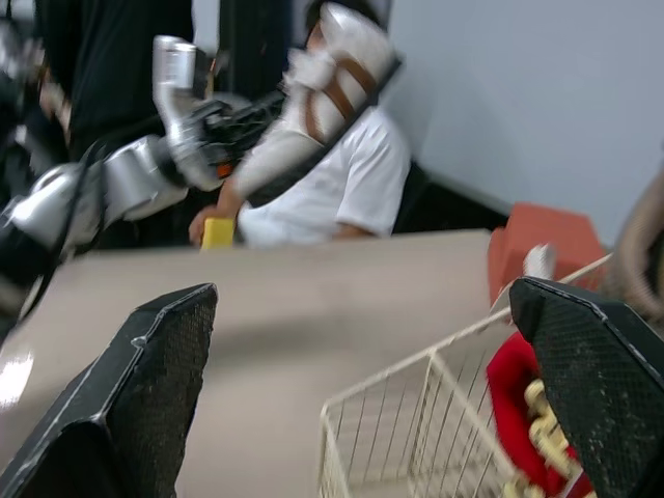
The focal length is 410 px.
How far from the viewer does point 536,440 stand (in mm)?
153

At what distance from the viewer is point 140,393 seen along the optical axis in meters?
0.063

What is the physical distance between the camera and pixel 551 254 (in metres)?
0.221

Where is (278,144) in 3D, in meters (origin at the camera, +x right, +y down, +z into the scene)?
(-0.038, -0.083, 0.309)

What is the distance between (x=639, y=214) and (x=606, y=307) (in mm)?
146

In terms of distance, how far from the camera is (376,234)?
900 mm

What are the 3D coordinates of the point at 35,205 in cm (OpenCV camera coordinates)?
(-22.7, -3.8, 31.4)

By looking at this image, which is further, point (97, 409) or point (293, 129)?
point (293, 129)

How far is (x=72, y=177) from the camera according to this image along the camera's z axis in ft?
1.072

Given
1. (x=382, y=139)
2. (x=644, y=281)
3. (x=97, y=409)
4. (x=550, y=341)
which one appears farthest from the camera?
(x=382, y=139)

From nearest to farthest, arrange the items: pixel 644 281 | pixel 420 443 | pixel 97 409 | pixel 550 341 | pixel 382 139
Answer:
pixel 97 409, pixel 550 341, pixel 644 281, pixel 420 443, pixel 382 139

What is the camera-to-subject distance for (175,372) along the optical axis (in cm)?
7.5

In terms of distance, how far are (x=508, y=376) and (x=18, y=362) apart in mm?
432

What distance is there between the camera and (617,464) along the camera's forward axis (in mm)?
67

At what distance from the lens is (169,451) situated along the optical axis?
0.235 ft

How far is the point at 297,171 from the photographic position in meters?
0.314

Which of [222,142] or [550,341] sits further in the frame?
[222,142]

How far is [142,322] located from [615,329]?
0.082 metres

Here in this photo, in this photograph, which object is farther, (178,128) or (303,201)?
(303,201)

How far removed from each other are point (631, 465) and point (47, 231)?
0.371m

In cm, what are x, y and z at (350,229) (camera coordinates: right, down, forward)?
(5.0, -5.4, 91.6)

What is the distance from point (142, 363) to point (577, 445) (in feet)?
0.268
